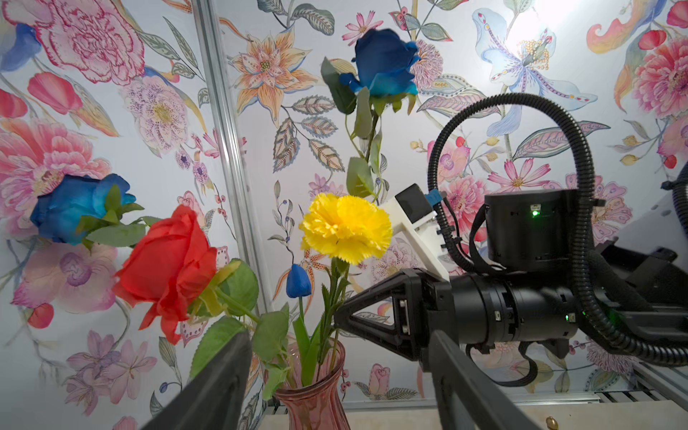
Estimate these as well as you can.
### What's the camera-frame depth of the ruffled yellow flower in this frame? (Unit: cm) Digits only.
18.2

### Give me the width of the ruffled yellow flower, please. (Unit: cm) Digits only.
4.8

